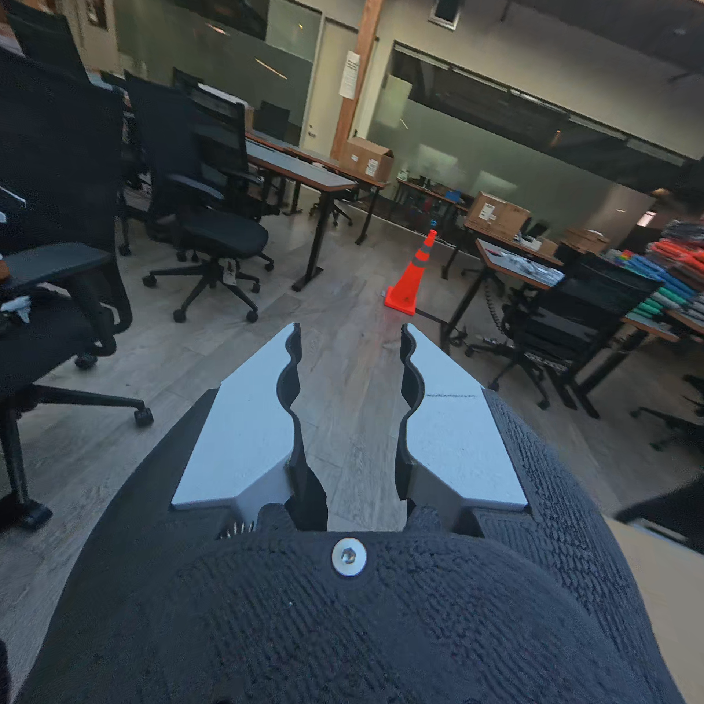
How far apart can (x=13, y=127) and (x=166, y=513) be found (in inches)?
46.06

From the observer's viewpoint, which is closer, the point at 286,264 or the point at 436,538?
the point at 436,538

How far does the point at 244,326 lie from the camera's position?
1784 mm

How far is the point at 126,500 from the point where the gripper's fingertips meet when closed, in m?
0.112

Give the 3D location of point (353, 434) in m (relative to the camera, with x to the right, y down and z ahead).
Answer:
(0.008, 0.395, 1.410)

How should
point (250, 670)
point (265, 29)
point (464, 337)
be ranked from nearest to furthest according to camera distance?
point (250, 670) < point (464, 337) < point (265, 29)

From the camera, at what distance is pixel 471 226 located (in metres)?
3.500

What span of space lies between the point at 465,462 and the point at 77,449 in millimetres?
1347

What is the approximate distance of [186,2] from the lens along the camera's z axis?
4.891 m

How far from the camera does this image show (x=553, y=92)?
173.70 inches

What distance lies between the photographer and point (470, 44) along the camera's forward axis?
4.355 metres

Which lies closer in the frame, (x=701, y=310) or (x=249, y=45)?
(x=701, y=310)

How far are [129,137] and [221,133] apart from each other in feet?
2.056

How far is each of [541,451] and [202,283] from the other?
6.280 feet

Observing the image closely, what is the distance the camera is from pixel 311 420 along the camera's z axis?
4.579 feet

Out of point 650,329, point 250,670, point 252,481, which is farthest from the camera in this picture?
point 650,329

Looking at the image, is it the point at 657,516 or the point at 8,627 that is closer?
the point at 8,627

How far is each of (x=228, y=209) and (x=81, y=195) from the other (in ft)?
4.084

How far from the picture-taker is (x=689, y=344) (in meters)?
4.704

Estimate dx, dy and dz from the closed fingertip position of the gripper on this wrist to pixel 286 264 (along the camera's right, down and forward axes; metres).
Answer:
(-0.592, -0.786, 2.536)

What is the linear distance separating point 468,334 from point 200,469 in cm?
292.1

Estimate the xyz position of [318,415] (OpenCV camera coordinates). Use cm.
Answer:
(-16.3, 31.0, 143.2)

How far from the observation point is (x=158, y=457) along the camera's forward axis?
0.236 ft

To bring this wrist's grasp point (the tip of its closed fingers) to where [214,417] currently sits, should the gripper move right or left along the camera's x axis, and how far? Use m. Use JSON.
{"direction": "left", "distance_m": 0.038}

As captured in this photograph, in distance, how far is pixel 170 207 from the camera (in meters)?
1.487

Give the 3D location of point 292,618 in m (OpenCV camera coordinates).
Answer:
(-0.009, 0.039, 0.043)

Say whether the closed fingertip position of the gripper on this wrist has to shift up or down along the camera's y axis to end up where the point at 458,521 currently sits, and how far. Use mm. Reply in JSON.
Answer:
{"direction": "down", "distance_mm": 51}
